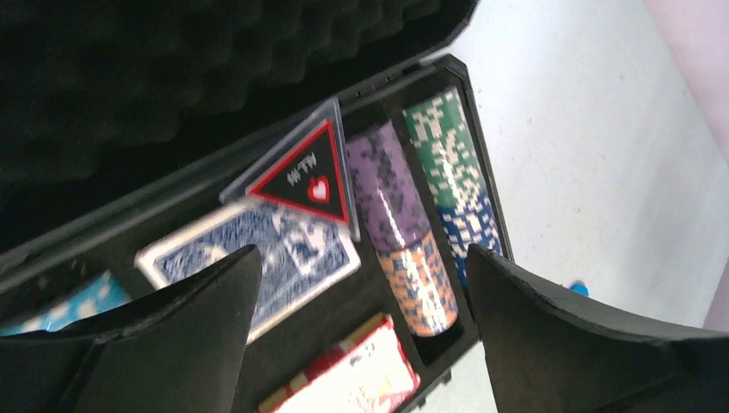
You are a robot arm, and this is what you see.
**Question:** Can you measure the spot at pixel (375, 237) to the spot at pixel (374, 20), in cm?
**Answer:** It's about 11.6 centimeters.

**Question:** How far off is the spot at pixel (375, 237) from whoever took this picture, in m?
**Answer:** Approximately 0.215 meters.

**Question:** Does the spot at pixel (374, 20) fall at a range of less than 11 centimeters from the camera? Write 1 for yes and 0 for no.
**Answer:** 0

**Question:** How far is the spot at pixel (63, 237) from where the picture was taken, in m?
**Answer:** That's 0.142 meters.

